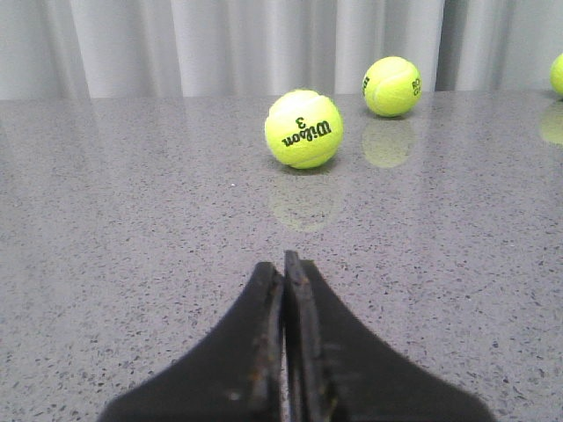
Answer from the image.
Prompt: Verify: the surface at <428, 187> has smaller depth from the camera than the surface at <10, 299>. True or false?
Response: False.

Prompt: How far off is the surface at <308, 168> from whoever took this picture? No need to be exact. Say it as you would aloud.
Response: Thirty-eight centimetres.

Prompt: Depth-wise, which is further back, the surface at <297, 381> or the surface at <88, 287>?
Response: The surface at <88, 287>.

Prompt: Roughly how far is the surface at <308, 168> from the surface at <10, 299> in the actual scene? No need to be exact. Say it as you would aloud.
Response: Twenty-four centimetres.

